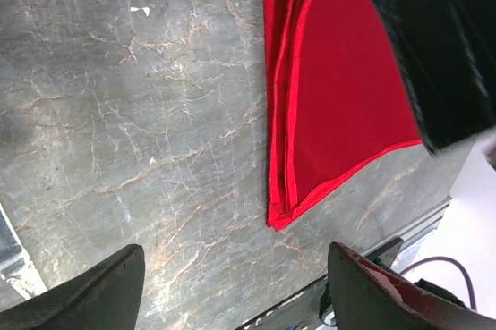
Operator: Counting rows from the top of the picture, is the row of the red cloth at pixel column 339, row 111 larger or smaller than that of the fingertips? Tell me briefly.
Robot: The row number is smaller for the red cloth at pixel column 339, row 111.
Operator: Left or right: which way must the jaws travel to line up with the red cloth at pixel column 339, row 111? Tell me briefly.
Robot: Right, that's it.
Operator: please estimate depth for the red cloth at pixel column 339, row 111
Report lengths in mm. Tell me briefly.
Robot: Approximately 308 mm.
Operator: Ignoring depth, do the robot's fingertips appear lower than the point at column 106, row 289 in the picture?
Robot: No.
